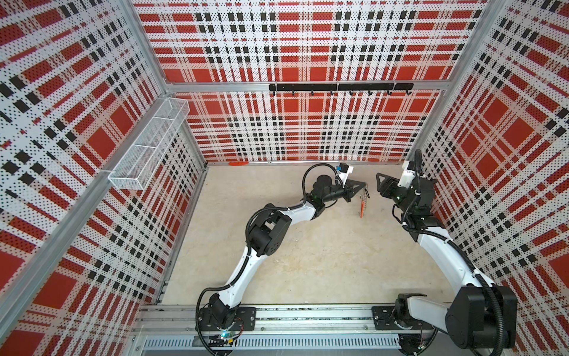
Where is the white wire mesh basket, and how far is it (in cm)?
(136, 169), 70.3 cm
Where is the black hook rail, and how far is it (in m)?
(350, 87), 0.908 m
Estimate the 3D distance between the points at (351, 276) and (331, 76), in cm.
81.4
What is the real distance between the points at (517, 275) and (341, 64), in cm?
93.0
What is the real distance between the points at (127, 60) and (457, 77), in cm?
123.6
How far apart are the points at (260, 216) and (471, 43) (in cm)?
97.7
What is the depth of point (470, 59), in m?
0.83
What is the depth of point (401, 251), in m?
0.91
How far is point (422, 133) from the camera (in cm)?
110.5
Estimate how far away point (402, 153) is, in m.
1.24
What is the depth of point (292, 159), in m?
1.30
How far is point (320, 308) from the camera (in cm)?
77.9
